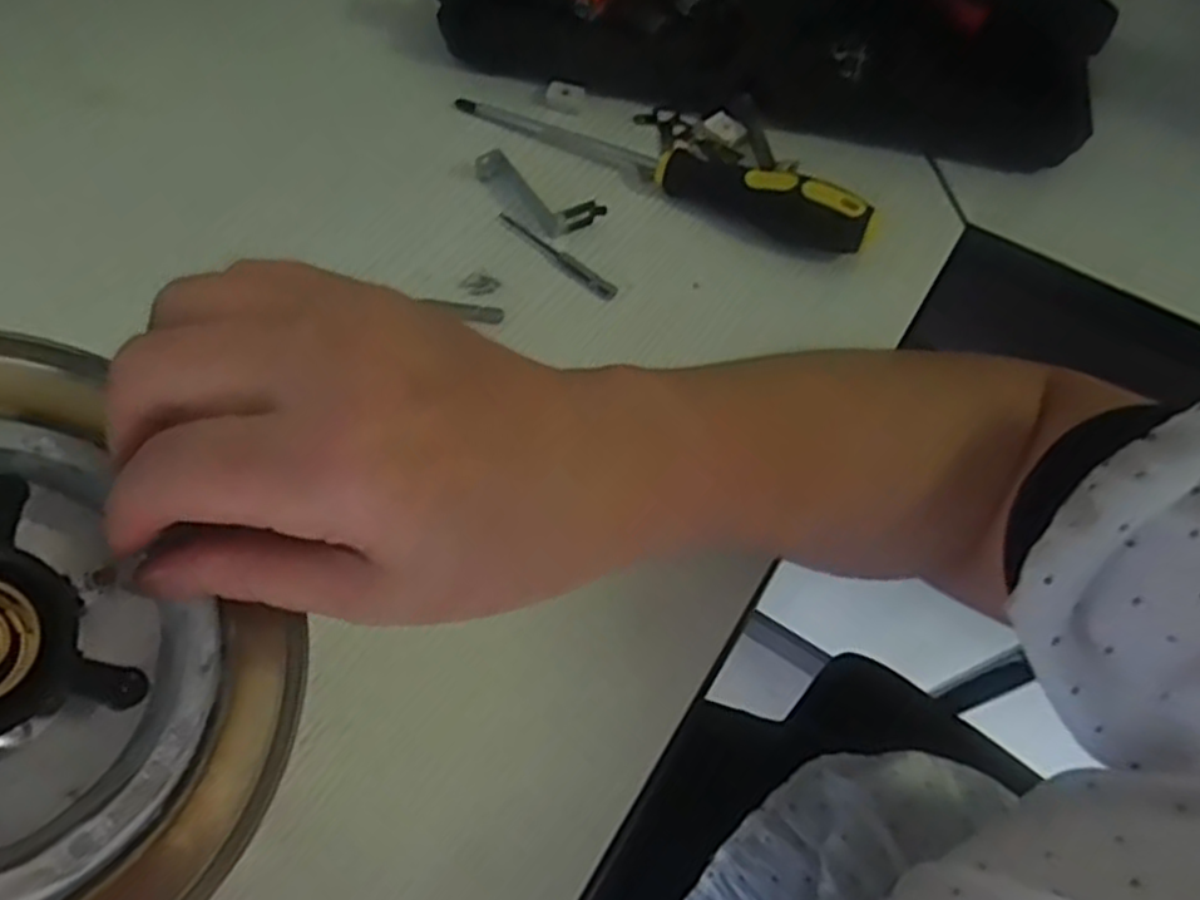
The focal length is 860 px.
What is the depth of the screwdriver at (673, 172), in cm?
42.4
